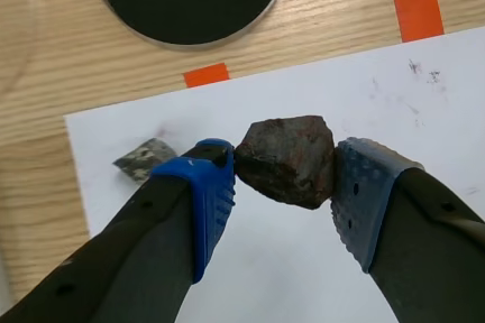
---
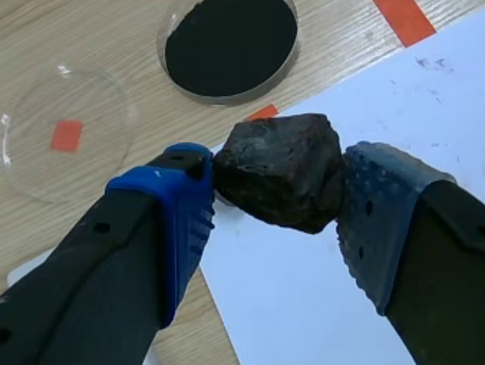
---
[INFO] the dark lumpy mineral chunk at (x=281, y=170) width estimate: 32 millimetres
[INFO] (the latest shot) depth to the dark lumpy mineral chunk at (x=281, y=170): 134 millimetres
